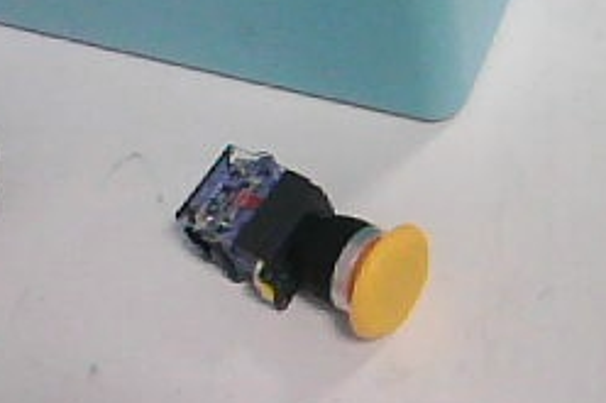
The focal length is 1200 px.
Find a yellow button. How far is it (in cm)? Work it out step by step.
Pixel: (394, 267)
Endpoints: (360, 336), (415, 226)
Size in pixels = √((415 − 360)² + (336 − 226)²) = 123 px
Real size ≈ 3.8 cm
Depth = focal length × real size ÷ size in pixels = 1200 × 3.8 ÷ 123 = 37.1 cm
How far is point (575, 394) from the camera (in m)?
0.371
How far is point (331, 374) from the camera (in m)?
0.385
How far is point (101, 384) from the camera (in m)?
0.394
